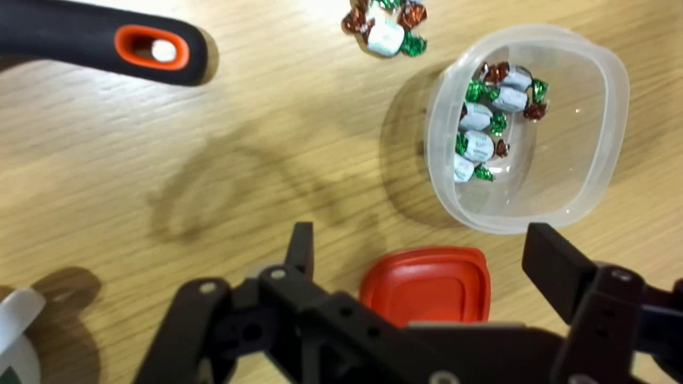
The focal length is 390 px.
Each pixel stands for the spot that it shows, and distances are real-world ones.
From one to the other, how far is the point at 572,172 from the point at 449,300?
149mm

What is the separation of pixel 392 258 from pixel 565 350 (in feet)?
0.776

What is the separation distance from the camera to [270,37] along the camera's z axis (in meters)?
0.250

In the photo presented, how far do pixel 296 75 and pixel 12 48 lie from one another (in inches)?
6.04

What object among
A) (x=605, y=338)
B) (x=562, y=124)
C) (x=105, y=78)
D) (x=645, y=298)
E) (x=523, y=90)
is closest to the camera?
(x=605, y=338)

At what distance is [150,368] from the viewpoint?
0.264 ft

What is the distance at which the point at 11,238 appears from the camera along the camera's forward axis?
255 millimetres

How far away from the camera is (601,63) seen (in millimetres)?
225

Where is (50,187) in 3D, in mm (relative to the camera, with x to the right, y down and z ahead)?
(-188, -4, 251)

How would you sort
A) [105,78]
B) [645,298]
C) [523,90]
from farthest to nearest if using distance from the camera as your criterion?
[523,90], [105,78], [645,298]

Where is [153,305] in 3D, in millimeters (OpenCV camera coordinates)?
(-140, 83, 286)

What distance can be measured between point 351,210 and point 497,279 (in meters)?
0.151

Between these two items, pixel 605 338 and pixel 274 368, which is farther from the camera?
pixel 274 368

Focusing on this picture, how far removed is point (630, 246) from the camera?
366 millimetres

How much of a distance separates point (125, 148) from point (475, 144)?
0.770 feet

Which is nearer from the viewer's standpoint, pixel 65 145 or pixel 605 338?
pixel 605 338

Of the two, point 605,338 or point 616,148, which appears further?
point 616,148

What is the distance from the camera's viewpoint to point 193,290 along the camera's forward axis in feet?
0.345

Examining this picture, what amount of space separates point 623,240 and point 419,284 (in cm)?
20.1

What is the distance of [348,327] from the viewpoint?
0.086 metres

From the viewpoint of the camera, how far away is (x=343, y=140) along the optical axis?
0.280 m

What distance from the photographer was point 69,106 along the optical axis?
239mm

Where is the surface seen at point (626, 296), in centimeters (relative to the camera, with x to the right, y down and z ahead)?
(7.4, 2.7, 10.3)
